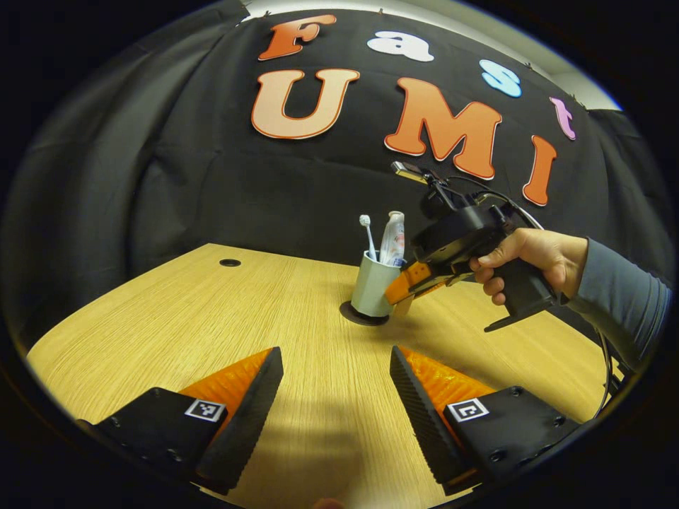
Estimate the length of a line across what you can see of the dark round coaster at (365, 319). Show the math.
Real span ≈ 8.7 cm
Opposite edges: (339, 307), (384, 323)
Span in pixels = √((384 − 339)² + (323 − 307)²) = 48 px
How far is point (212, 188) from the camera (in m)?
0.573
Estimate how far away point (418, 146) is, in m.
0.535
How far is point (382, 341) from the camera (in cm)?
31.9
